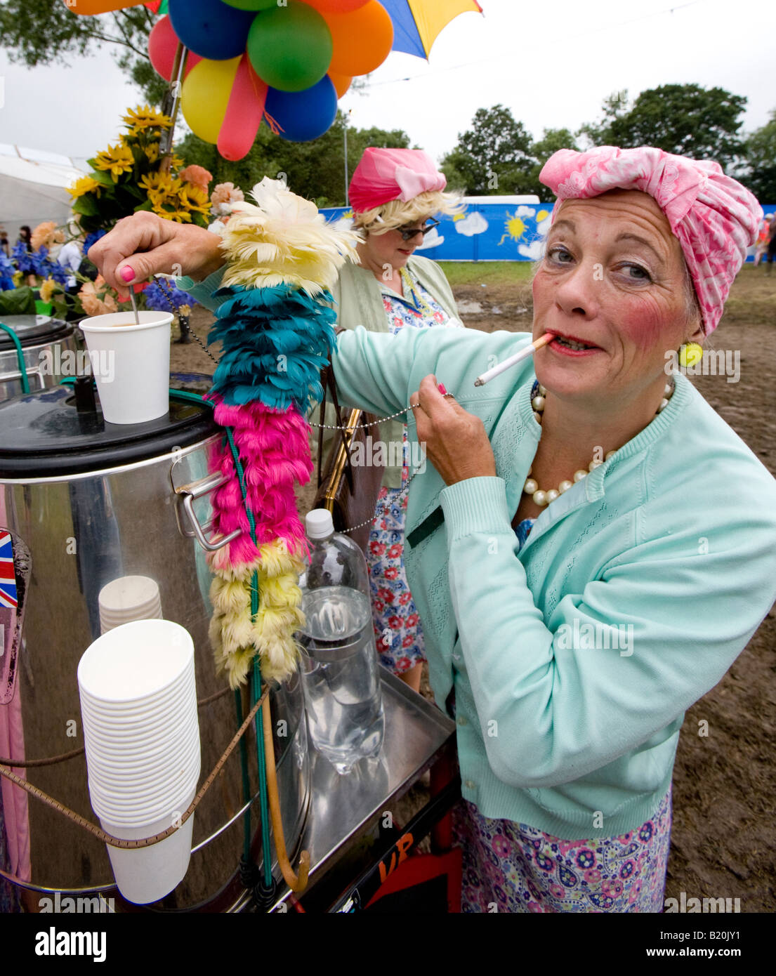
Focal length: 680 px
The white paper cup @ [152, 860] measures 79 millimetres across.
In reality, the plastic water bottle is 86 millimetres wide.
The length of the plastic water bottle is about 317 millimetres.
